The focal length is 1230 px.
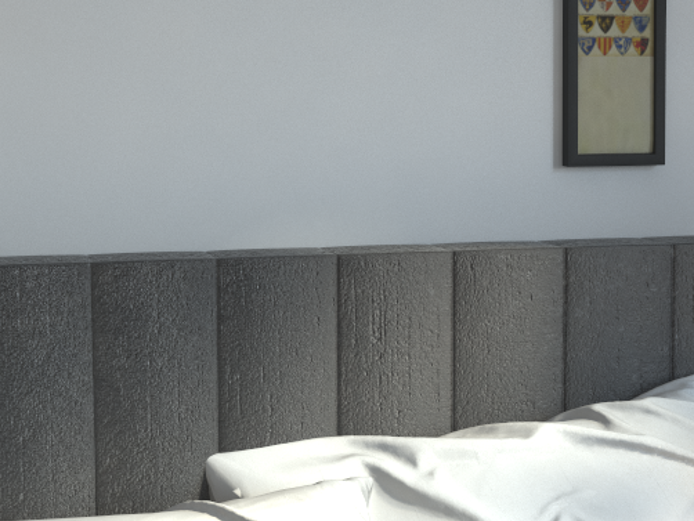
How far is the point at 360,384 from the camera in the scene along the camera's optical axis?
1.72 meters

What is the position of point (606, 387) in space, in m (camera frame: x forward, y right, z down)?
(1.82, 0.37, 0.18)

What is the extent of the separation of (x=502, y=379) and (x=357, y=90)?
0.47 meters

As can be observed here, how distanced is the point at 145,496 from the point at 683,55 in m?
1.08

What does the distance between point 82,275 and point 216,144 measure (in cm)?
31

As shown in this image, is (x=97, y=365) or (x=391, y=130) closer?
(x=97, y=365)

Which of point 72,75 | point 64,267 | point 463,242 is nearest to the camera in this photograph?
point 64,267

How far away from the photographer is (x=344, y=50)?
183 centimetres

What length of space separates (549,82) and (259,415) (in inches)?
27.4

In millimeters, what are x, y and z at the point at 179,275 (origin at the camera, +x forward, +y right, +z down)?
(1634, -225, 21)

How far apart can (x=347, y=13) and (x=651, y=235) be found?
609mm

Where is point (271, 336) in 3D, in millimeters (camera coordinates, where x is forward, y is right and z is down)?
(1679, -103, 103)

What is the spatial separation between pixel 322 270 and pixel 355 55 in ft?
1.17

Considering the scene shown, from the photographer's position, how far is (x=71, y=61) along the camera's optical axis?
5.66ft

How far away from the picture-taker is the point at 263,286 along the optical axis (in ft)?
5.47

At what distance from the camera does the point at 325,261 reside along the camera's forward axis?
5.54ft

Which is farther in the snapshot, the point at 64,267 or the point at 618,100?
the point at 618,100

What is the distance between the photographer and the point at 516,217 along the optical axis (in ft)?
6.35

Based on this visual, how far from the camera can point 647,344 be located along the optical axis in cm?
183

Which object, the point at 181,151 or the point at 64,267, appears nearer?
the point at 64,267

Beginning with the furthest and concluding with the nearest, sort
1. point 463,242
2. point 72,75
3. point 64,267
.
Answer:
point 463,242 > point 72,75 > point 64,267

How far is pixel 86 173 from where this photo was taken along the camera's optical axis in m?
1.75

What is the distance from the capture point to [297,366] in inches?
66.7
